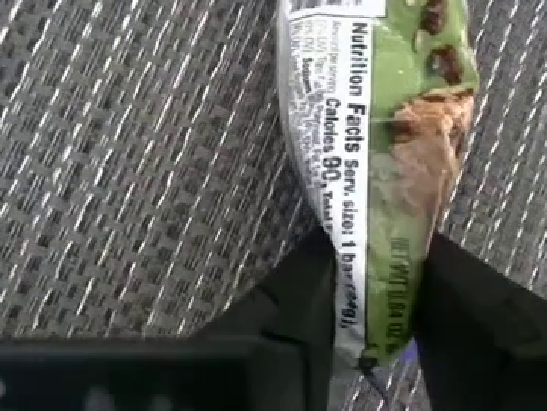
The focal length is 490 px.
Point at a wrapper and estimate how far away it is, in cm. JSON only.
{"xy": [376, 59], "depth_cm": 9.3}
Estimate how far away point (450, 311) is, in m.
0.074
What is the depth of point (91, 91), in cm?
10.8
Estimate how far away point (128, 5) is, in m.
0.111
